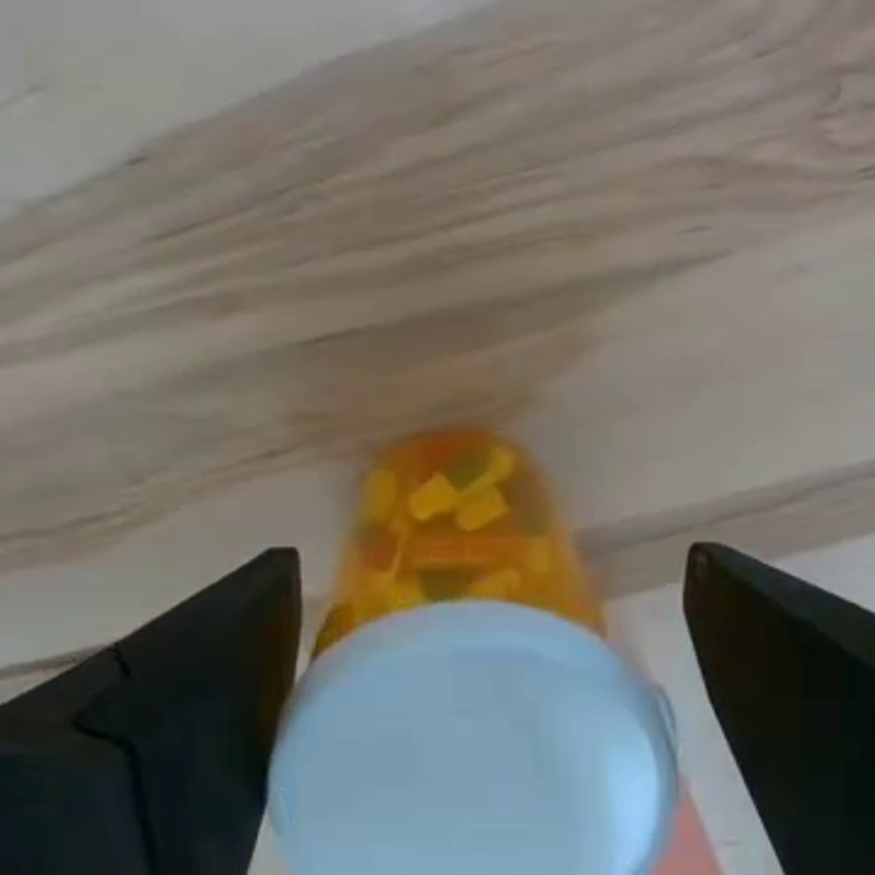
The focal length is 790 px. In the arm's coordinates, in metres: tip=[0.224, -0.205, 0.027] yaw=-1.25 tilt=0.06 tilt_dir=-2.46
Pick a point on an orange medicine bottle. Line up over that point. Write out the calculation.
Orange medicine bottle: pixel (463, 669)
Spot straight below the gripper: (493, 582)
Gap right in the image ≈ -0.007 m
Gap up in the image ≈ 0.012 m (measured parallel to the ground, though from here the point appears below the landing spot)
Image right, in the arm's axes = (cos(yaw), sin(yaw)) = (cos(-1.25), sin(-1.25)) = (0.315, -0.949)
Image up, in the arm's axes = (-sin(yaw), cos(yaw)) = (0.949, 0.315)
Move = gap right × image right + gap up × image up = -0.007 × (0.315, -0.949) + 0.012 × (0.949, 0.315) = (0.009, 0.010) m
Target = tip + move = (0.224, -0.205) + (0.009, 0.010) = (0.233, -0.195) m
Length of the move = √(0.009² + 0.010²) = 0.013 m
Lined up to begin with (within 0.02 m)? 0.013 < 0.02, so yes
